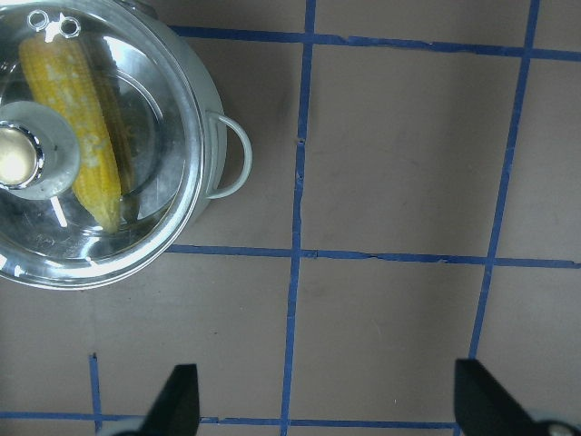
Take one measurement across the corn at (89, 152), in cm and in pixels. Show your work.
Actual size ≈ 16.9 cm
Edges: (45, 41), (118, 224)
Apparent size = sqrt((118 - 45)^2 + (224 - 41)^2) = 197 px
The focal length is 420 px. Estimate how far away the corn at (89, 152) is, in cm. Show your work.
Depth = focal length * actual size / apparent size = 420 * 16.9 / 197 = 36.0 cm
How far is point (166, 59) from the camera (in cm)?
32.2
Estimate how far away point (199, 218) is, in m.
0.484
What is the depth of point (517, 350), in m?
0.544
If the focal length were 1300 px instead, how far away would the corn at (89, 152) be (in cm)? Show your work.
Depth = focal length * actual size / apparent size = 1300 * 16.9 / 197 = 111.5 cm
